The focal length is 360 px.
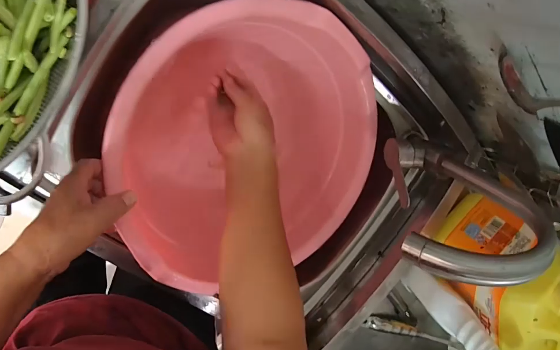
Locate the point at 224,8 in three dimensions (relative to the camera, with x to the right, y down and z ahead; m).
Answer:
(-0.045, -0.172, 0.340)

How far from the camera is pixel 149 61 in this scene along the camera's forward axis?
1.023 feet

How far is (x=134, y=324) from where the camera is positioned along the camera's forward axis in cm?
33.2

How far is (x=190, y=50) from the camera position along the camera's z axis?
0.49 meters

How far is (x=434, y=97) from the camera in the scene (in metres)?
0.43

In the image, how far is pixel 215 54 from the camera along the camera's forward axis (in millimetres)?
503

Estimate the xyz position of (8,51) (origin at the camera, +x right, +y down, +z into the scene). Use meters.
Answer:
(-0.206, -0.110, 0.215)

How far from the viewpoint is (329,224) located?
21.76 inches

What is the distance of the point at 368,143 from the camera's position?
20.67 inches

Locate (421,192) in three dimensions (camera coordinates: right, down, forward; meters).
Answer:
(0.242, 0.022, 0.568)

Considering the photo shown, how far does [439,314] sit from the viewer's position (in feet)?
1.44

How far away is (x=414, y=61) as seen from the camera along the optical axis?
410 millimetres
